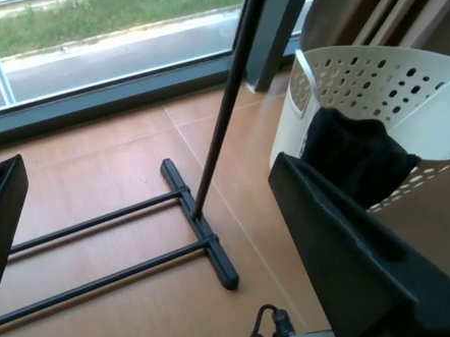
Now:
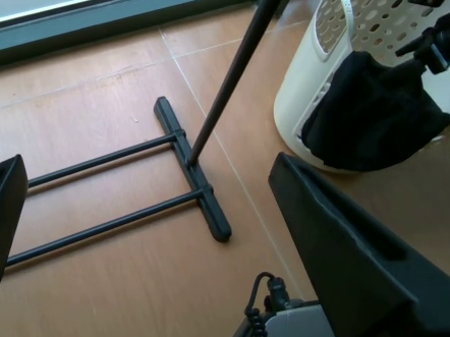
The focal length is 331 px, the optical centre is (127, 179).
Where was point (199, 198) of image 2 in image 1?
[205, 247]
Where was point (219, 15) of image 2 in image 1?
[214, 91]
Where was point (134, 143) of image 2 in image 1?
[143, 199]
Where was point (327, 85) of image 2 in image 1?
[305, 137]
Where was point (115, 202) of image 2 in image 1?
[127, 253]
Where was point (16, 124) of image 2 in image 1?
[38, 187]
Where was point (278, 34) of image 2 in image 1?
[268, 104]
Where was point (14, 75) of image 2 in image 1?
[37, 146]
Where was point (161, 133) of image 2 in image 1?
[167, 190]
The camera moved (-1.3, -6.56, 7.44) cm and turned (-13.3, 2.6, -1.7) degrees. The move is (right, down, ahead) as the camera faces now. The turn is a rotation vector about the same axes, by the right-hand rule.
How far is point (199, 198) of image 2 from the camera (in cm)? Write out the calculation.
Same point in image 1: (205, 247)
Lens distortion: small
Corrected for the turn = (205, 247) rotated by (13.3, -2.6, 1.7) degrees = (187, 171)
Disparity in y = 171 - 198 = -27 px
Pixels from centre = 171 - 179 = -8 px
Depth = (focal length * move down - pixels from centre * move ahead) / disparity = (331 * (-6.56) - (-8) * 7.44) / (-27) = (-2171.36 - (-59.52)) / (-27) = -2111.84 / (-27) = 78.2 cm
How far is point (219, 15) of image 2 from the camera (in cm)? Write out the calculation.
Same point in image 1: (214, 91)
Lens distortion: small
Corrected for the turn = (214, 91) rotated by (13.3, -2.6, 1.7) degrees = (209, 6)
Disparity in x = 209 - 219 = -10 px
Pixels from centre = 209 - 127 = 82 px
Depth = (focal length * move right - pixels from centre * move ahead) / disparity = (331 * (-1.3) - 82 * 7.44) / (-10) = (-430.3 - 610.08) / (-10) = -1040.38 / (-10) = 104.0 cm
